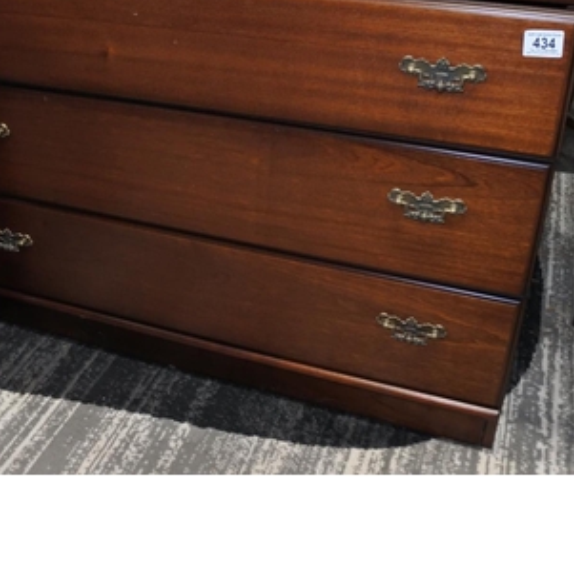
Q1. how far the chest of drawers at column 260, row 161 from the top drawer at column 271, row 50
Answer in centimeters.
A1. 15.8 cm

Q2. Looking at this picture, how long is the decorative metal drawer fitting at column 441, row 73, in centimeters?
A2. 9.7 cm

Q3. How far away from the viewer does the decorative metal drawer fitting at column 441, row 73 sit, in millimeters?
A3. 1318 mm

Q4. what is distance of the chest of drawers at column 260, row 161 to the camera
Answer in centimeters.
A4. 146.6 cm

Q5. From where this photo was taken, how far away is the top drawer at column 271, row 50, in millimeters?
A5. 1381 mm

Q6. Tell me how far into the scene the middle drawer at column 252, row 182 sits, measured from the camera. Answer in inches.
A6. 58.5 in

